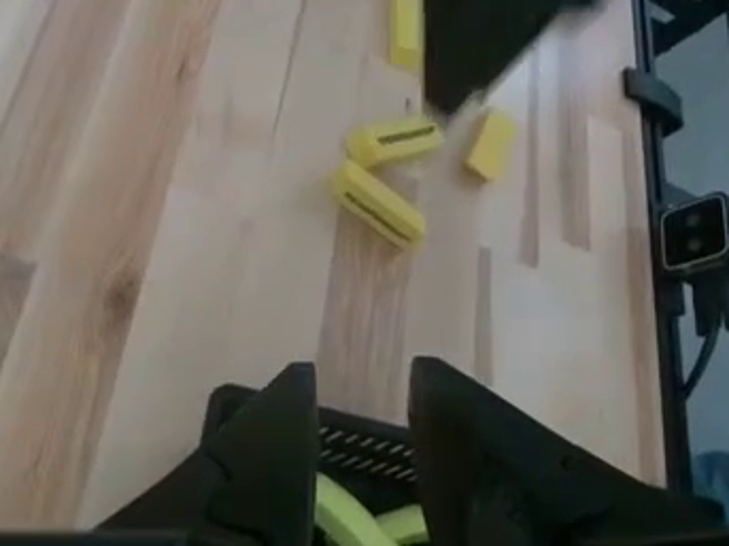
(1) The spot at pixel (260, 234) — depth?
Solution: About 13.2 in.
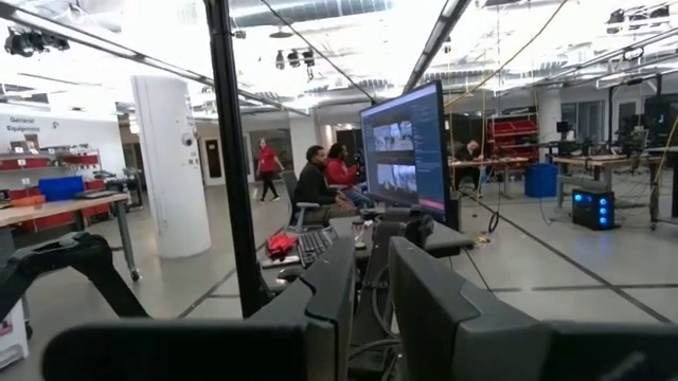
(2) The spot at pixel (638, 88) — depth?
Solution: About 211.4 in.
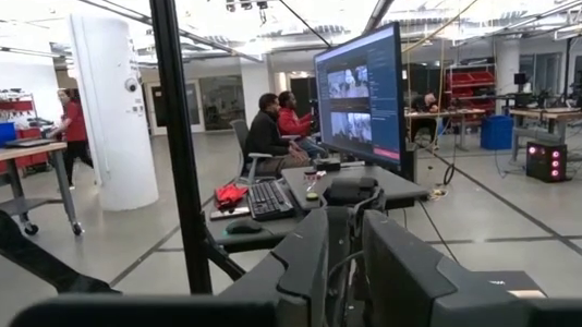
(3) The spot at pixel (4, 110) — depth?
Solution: About 205.5 in.
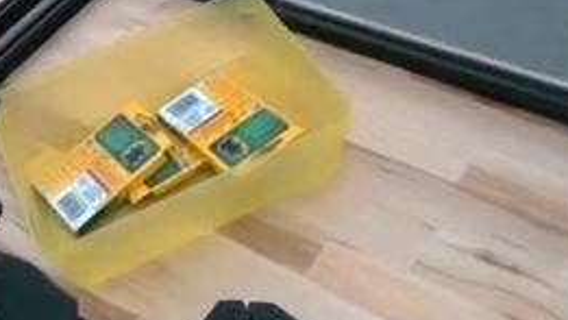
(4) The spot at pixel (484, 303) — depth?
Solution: About 20.0 in.
